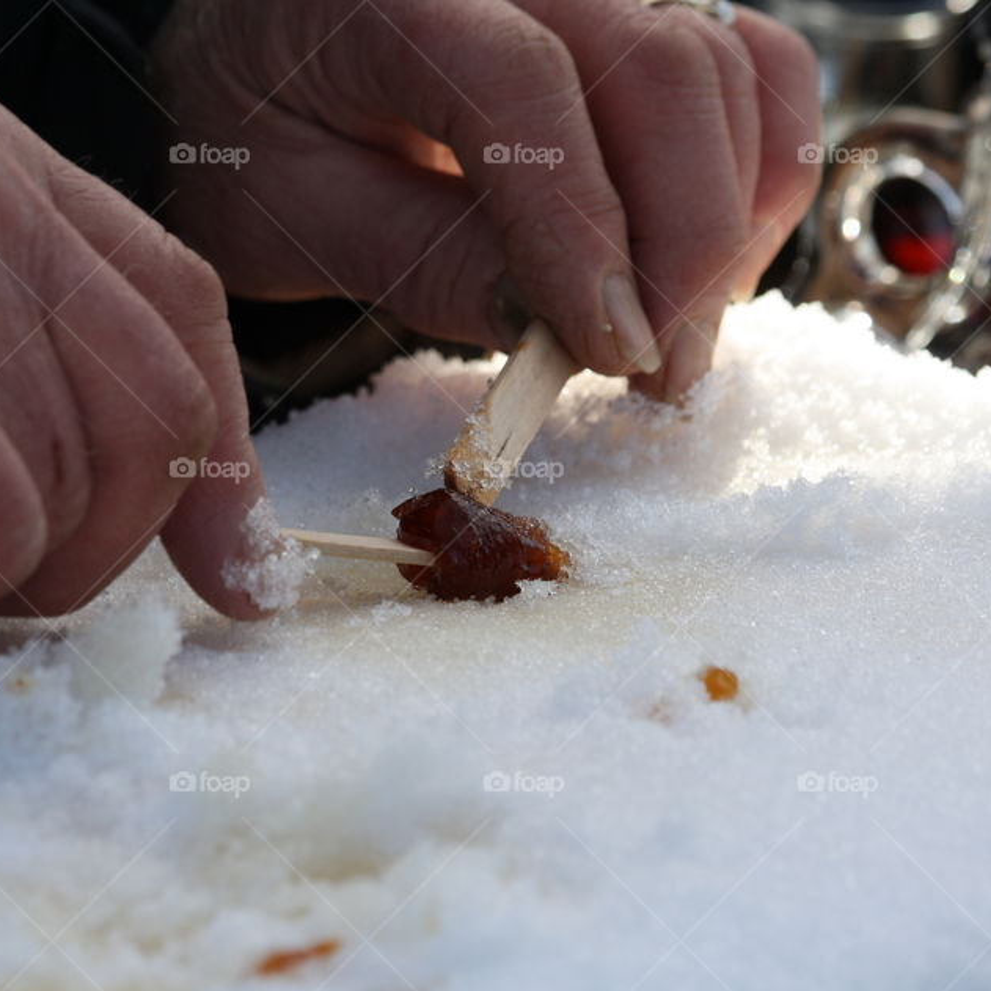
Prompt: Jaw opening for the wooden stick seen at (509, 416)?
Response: 1.1 centimeters

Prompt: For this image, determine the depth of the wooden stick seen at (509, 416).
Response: 40.6 centimeters

